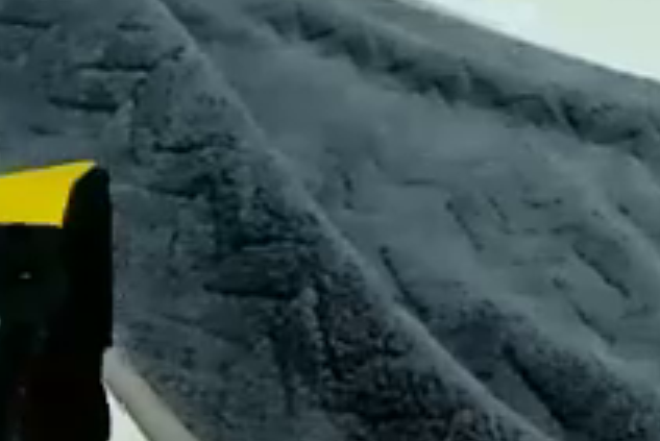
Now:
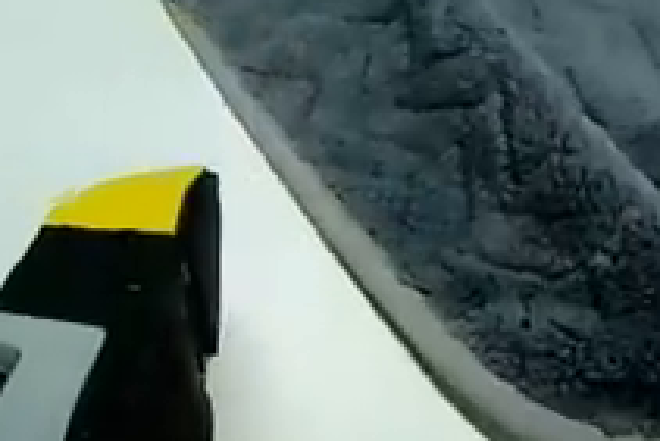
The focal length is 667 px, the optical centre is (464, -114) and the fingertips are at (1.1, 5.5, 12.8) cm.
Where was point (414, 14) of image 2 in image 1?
[220, 190]
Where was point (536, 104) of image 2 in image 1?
[353, 301]
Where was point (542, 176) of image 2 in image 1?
[365, 377]
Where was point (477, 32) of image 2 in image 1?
[287, 221]
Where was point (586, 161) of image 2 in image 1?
[411, 363]
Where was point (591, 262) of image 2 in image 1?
out of view
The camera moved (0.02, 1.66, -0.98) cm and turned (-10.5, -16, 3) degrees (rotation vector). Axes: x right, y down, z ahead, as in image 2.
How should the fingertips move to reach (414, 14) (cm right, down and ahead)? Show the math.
Same point in image 1: (220, 190)
Lens distortion: too large to triangulate
Depth by eye: about 19.9 cm
Right of the camera = (x - centre x) * depth / focal length = (414 - 464) * 19.9 / 667 = -1.5 cm
Down from the camera = (y - centre y) * depth / focal length = (14 - (-114)) * 19.9 / 667 = 3.8 cm
From the fingertips = (right, down, depth) - fingertips = (-1.5, 3.8, 19.9) - (1.1, 5.5, 12.8) = (-2.6, -1.7, 7.1) cm
Is that point where the fingertips would close? no
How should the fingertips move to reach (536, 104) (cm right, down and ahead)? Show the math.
Same point in image 1: (353, 301)
Lens distortion: too large to triangulate
Depth by eye: about 16.1 cm
Right of the camera: about 1.8 cm
Down from the camera: about 5.5 cm
From the fingertips = (right, down, depth) - fingertips = (1.8, 5.5, 16.1) - (1.1, 5.5, 12.8) = (0.7, 0.0, 3.3) cm
Is that point where the fingertips would close? no
